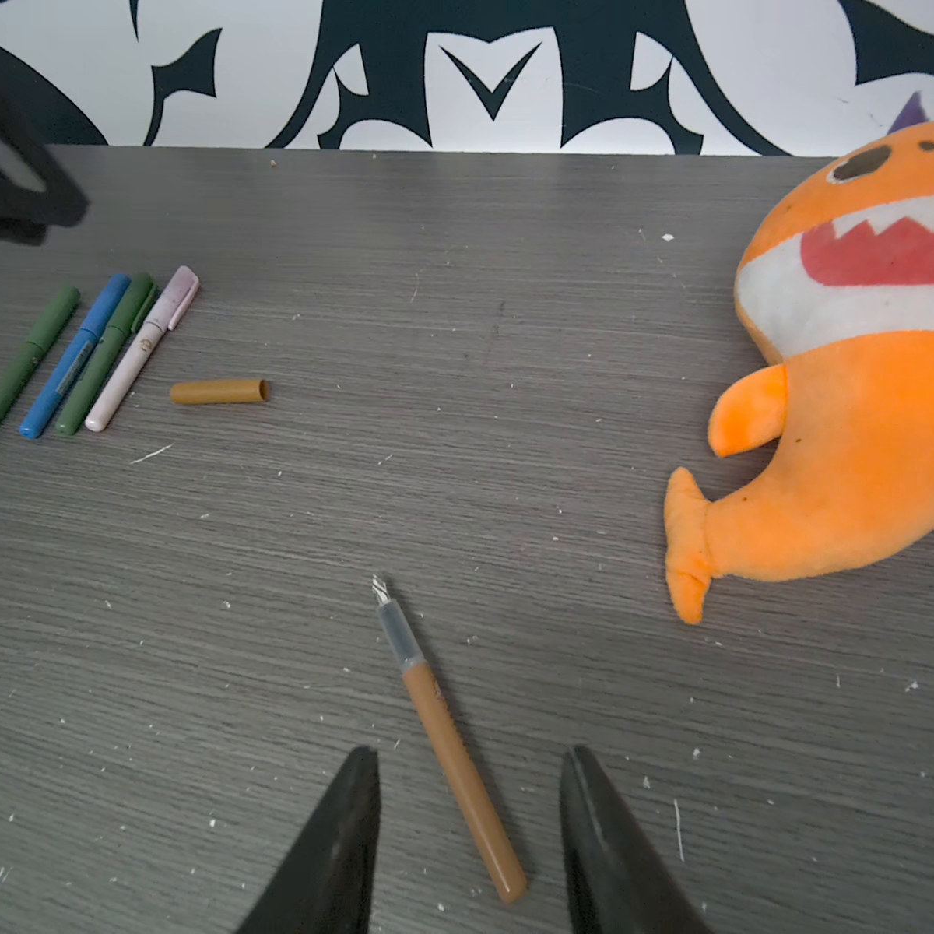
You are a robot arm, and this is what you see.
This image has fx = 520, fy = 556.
- For alignment with the uncapped orange-brown pen, what lateral step should the arm take?
- Left by 0.8 cm
- For this image, determine the depth of the orange plush shark.
- 19.7 cm
- Would the uncapped orange-brown pen remain out ahead of the end effector after it moves 13 cm forward?
- No
- How far to the left or right of where the gripper is pointing is the orange plush shark?
- Right by 16.1 cm
